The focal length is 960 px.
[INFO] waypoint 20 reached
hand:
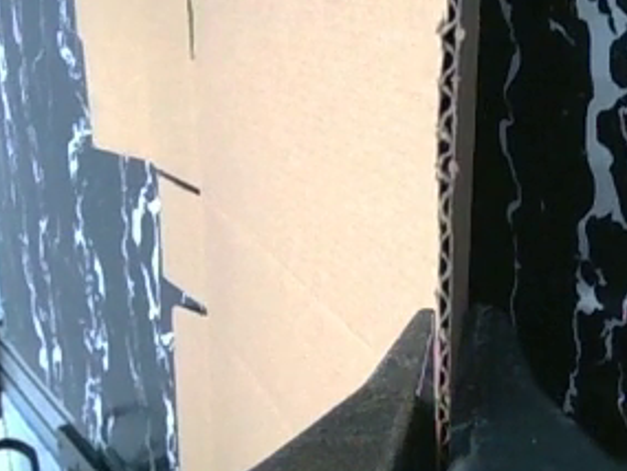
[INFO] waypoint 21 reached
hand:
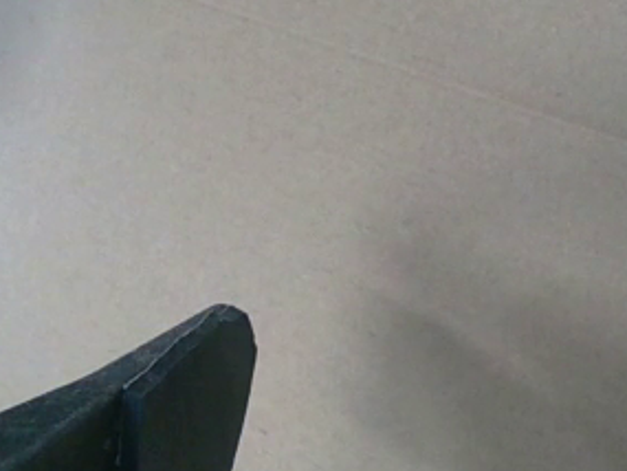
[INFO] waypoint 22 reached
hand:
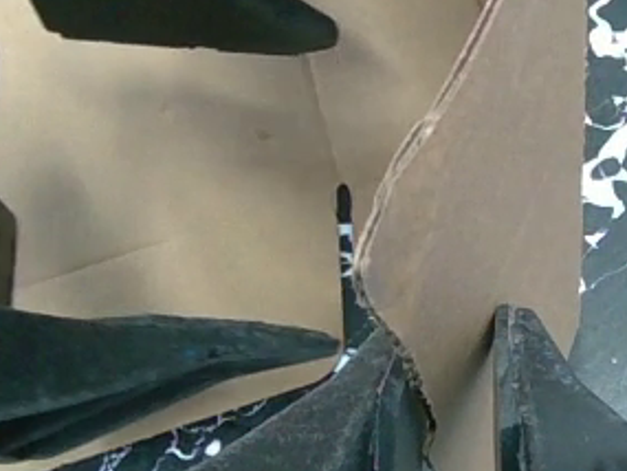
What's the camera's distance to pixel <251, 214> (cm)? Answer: about 30.0 centimeters
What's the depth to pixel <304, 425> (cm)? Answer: about 9.7 centimeters
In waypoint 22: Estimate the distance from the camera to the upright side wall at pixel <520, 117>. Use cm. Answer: about 13.2 centimeters
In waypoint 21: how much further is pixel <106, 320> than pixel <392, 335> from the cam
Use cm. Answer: about 5.8 centimeters
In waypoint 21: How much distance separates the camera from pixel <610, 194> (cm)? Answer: about 15.5 centimeters
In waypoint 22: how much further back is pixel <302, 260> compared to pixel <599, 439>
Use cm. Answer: about 20.1 centimeters
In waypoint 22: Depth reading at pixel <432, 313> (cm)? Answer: about 13.1 centimeters
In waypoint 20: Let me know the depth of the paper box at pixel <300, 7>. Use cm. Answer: about 36.1 centimeters
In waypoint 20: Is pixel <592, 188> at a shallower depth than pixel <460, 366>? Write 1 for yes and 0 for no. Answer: 0
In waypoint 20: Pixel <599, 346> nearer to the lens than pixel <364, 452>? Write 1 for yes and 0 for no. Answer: 0
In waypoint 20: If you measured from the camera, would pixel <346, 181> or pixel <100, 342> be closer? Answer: pixel <346, 181>
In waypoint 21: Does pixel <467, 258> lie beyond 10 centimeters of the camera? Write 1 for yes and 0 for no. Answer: 1
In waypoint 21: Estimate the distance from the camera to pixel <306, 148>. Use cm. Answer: about 20.0 centimeters
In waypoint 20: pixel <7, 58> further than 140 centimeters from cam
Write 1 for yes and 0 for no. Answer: 0
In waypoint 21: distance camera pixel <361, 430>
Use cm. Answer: about 19.2 centimeters
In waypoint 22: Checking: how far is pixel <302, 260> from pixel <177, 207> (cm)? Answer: about 4.5 centimeters
